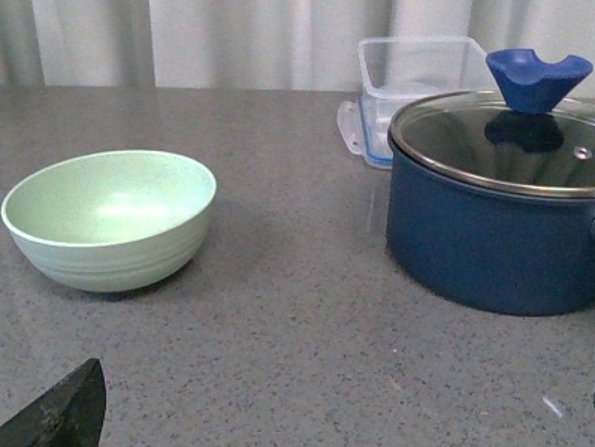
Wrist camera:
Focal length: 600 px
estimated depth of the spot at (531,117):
374 mm
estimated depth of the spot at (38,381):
315 mm
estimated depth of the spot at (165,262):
357 mm
